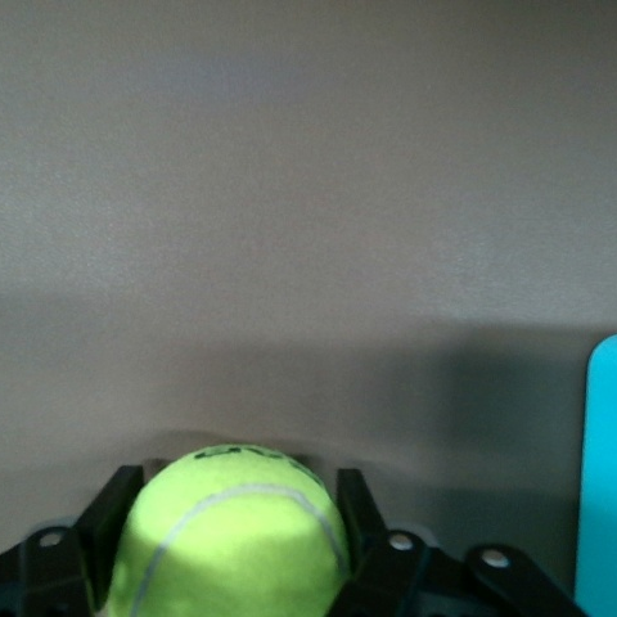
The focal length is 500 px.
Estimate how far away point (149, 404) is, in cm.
16.4
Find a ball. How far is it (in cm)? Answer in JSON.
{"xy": [228, 532], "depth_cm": 11.8}
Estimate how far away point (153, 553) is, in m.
0.118
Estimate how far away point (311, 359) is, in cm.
16.9
